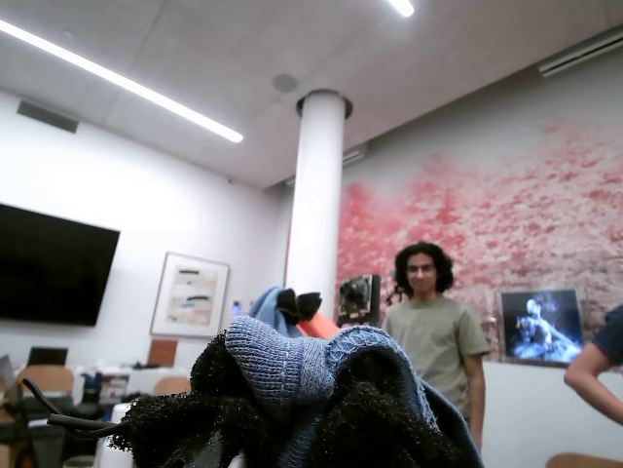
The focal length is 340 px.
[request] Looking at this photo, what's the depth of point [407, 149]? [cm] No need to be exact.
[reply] 250 centimeters, roughly.
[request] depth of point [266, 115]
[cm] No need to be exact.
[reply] Estimated at 253 centimeters.
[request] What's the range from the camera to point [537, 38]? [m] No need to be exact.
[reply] It's about 1.68 meters away.
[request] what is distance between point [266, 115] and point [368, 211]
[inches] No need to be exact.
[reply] Straight line: 42 inches.
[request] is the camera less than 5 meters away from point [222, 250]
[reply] yes
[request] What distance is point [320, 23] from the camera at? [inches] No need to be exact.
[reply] About 69 inches from the camera.
